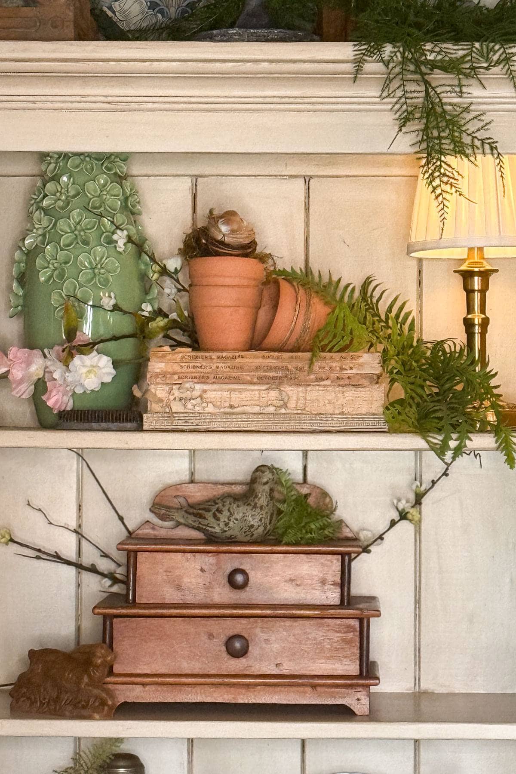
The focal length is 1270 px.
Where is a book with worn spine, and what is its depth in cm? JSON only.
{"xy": [264, 391], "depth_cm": 129.0}
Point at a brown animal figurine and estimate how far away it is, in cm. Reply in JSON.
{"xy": [66, 683], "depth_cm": 131.3}
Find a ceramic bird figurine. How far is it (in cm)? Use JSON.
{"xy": [230, 511], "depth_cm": 133.3}
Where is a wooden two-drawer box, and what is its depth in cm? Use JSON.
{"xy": [240, 625], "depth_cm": 132.1}
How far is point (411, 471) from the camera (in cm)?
144.4
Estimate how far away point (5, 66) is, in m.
1.245
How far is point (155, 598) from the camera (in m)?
1.329
